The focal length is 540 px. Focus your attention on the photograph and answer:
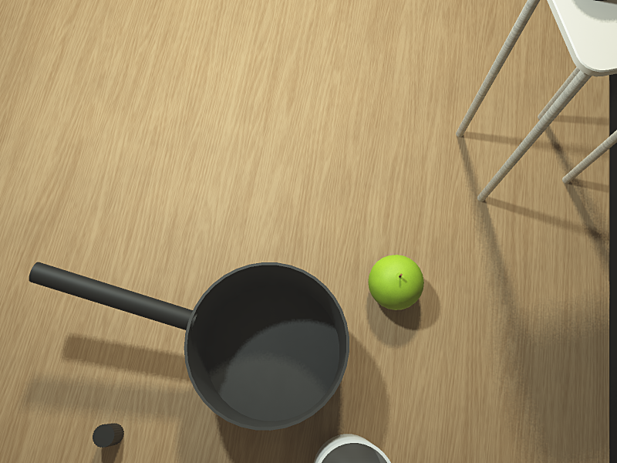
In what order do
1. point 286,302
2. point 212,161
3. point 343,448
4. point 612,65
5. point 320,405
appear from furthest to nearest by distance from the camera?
point 212,161
point 286,302
point 343,448
point 320,405
point 612,65

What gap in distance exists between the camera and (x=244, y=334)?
25.44 inches

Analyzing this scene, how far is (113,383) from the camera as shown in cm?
63.4

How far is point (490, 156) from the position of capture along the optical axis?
71.9 cm

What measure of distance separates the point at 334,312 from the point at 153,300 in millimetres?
196

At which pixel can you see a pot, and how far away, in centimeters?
(244, 339), 64.4 centimeters

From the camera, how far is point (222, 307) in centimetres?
65.0

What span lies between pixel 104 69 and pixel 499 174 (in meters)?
0.553

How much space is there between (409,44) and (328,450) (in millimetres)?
556

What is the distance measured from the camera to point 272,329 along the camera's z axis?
2.126ft

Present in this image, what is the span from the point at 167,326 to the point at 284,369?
0.497 feet

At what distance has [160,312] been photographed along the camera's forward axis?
21.97 inches

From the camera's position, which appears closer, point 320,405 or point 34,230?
point 320,405

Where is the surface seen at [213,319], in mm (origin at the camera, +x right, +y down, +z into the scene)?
(-114, 104, 643)

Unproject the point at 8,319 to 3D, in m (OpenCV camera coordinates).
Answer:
(-0.366, 0.107, 0.657)

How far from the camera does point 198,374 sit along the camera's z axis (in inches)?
22.70

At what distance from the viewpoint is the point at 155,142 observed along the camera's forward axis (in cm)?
72.8

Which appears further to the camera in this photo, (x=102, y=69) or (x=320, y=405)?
(x=102, y=69)
